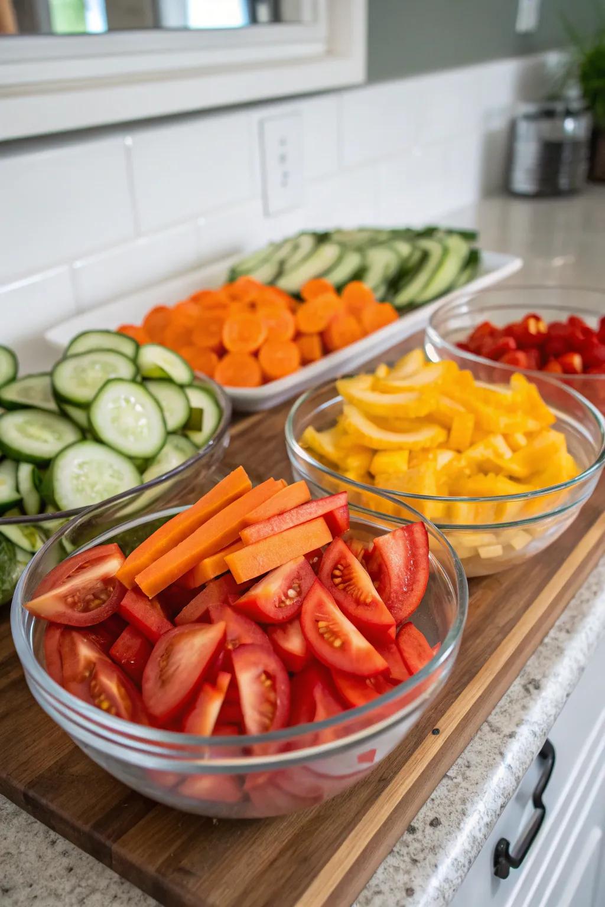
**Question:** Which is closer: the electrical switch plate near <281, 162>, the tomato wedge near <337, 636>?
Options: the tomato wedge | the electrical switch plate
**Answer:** the tomato wedge

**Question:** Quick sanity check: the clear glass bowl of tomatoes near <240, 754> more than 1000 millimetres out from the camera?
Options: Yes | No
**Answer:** No

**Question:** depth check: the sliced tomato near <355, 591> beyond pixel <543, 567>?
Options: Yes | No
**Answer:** No

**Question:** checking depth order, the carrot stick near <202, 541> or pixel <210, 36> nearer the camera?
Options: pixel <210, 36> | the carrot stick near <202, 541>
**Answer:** the carrot stick near <202, 541>

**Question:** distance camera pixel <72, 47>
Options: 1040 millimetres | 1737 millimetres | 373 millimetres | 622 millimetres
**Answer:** 1040 millimetres

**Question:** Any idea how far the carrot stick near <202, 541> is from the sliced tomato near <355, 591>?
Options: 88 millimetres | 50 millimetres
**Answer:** 88 millimetres

